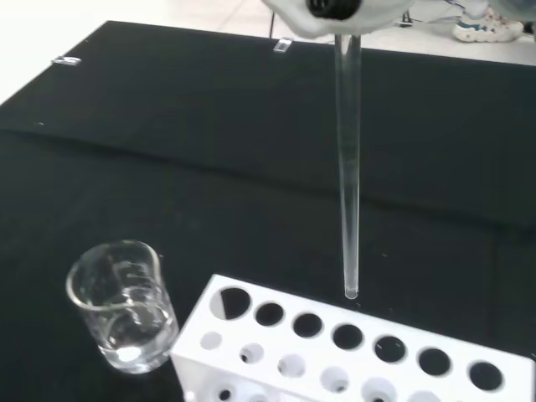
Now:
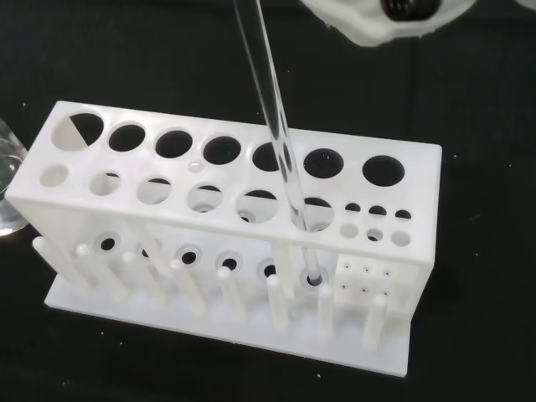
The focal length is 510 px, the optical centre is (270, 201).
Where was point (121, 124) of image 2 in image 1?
[265, 302]
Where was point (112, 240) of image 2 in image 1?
[228, 392]
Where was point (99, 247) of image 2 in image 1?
[217, 396]
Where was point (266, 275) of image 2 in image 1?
out of view
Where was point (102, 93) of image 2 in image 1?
[226, 255]
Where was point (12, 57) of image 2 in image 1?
[153, 214]
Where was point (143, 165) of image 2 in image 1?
[282, 341]
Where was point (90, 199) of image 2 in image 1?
[238, 366]
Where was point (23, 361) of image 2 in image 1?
out of view
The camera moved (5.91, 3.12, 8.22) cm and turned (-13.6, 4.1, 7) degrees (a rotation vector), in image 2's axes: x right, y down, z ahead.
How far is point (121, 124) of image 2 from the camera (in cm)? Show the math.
Match in image 1: (265, 302)
Lens distortion: small
Without the rotation = (265, 302) rotated by (13.6, -4.1, -7) degrees = (234, 182)
Shift in x = 234 - 121 = 113 px
Pixels from centre = 234 - 270 = -36 px
Depth = (focal length · move right - pixels from centre · move ahead) / shift = (510 · 5.91 - (-36) · 8.22) / 113 = (3014.1 - (-295.92)) / 113 = 3310.02 / 113 = 29.3 cm
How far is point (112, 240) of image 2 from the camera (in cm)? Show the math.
Match in image 1: (228, 392)
Lens distortion: small
Without the rotation = (228, 392) rotated by (13.6, -4.1, -7) degrees = (210, 270)
Shift in x = 210 - 112 = 98 px
Pixels from centre = 210 - 270 = -60 px
Depth = (focal length · move right - pixels from centre · move ahead) / shift = (510 · 5.91 - (-60) · 8.22) / 98 = (3014.1 - (-493.2)) / 98 = 3507.3 / 98 = 35.8 cm
